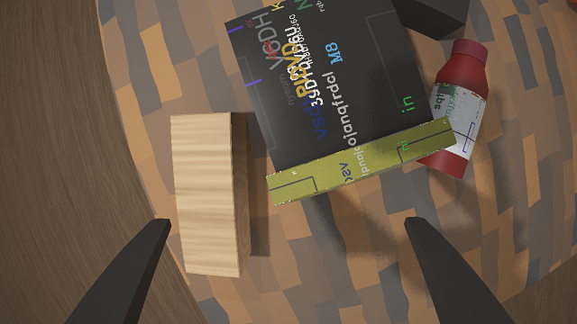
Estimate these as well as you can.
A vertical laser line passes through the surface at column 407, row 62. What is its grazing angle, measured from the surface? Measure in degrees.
90
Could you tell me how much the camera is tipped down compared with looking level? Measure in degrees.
81
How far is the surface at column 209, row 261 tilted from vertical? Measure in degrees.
90
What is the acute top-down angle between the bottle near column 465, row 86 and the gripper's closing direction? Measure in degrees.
71
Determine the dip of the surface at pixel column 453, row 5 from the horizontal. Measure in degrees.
0
